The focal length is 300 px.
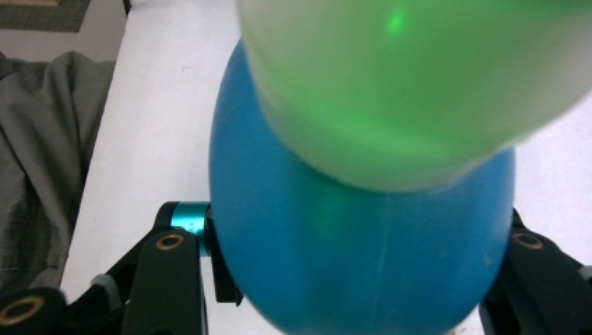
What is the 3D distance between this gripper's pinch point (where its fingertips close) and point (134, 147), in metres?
0.177

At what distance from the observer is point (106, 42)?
111.6 cm

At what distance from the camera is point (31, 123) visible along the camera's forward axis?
24.6cm

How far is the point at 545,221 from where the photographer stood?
0.208 metres

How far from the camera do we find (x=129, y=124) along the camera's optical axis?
0.237 m

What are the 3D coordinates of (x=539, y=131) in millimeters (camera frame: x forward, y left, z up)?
(233, -189, 27)

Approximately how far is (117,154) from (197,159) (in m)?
0.062

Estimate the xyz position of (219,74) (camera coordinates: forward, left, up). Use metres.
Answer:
(0.252, 0.063, 0.077)

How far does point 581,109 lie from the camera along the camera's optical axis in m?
0.240

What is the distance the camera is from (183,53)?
26.1 cm

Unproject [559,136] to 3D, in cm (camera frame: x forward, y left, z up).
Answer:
(23.1, -20.3, 2.4)

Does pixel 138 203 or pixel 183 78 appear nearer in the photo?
pixel 138 203

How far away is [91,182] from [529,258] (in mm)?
253

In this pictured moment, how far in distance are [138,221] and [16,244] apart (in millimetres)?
109

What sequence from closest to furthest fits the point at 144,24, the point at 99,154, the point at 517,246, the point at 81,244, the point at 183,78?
the point at 517,246
the point at 81,244
the point at 99,154
the point at 183,78
the point at 144,24

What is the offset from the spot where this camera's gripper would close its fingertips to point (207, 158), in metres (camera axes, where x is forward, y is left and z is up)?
(0.113, 0.074, 0.013)

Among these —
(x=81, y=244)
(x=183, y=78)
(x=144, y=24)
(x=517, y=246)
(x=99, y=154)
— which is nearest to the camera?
(x=517, y=246)

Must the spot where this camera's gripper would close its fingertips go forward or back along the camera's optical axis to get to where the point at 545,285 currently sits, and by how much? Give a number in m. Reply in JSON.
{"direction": "back", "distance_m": 0.055}

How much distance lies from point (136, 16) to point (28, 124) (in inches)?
5.14

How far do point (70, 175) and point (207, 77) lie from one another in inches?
5.76

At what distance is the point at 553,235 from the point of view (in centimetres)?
20.4

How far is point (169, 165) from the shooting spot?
22.4 centimetres

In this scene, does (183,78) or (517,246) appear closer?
(517,246)

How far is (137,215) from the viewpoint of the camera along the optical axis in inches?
8.29

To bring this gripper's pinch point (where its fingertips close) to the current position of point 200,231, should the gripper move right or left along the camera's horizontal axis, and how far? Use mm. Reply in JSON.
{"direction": "left", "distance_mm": 34}

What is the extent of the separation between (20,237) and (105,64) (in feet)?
0.595

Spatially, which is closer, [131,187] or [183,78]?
[131,187]
